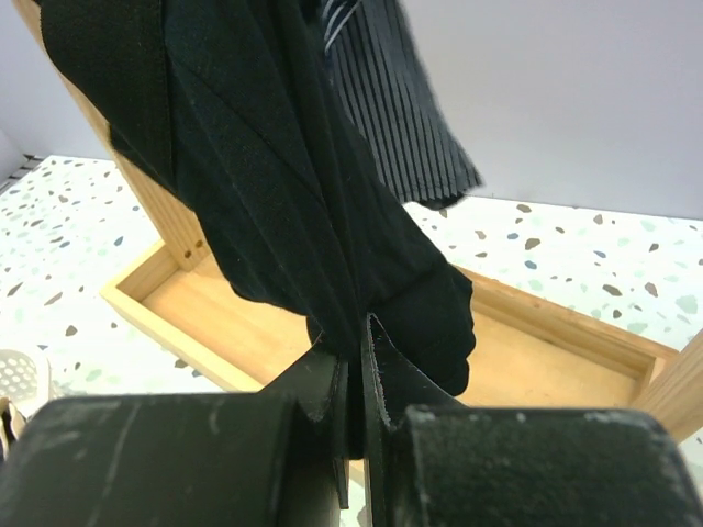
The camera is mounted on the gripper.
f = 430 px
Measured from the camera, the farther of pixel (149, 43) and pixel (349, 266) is pixel (349, 266).
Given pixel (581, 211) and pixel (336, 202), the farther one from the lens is pixel (581, 211).
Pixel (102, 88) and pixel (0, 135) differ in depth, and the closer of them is pixel (102, 88).
